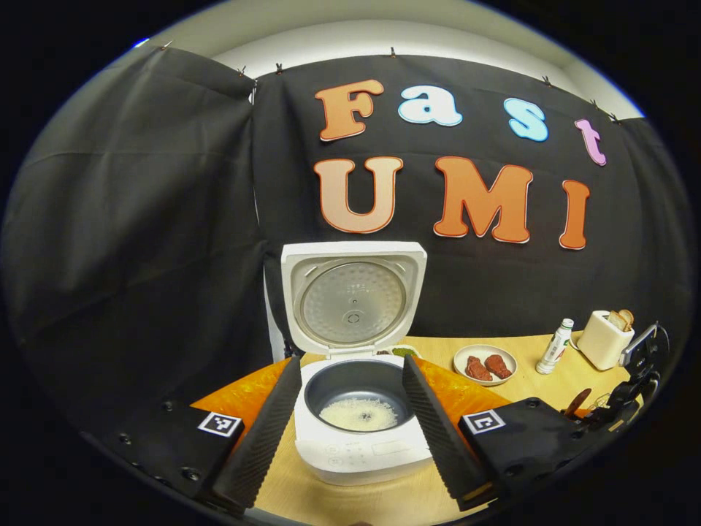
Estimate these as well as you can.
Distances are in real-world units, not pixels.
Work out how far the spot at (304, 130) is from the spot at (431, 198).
625 millimetres

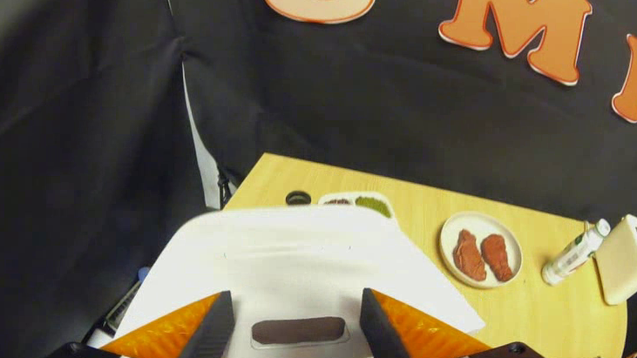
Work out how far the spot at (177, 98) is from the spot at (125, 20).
362 millimetres

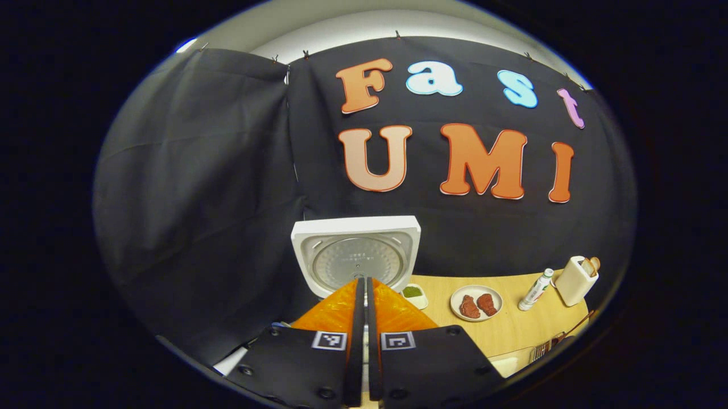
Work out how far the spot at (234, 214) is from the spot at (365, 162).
634 millimetres

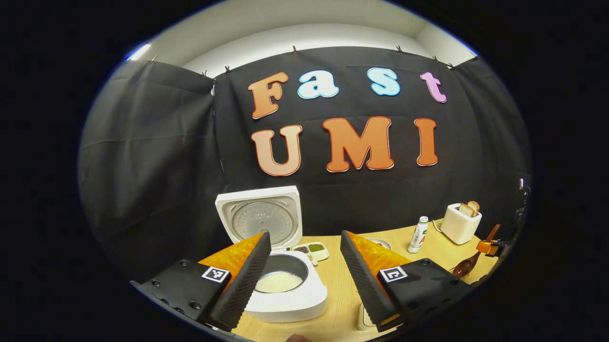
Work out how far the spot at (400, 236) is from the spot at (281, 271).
611 millimetres

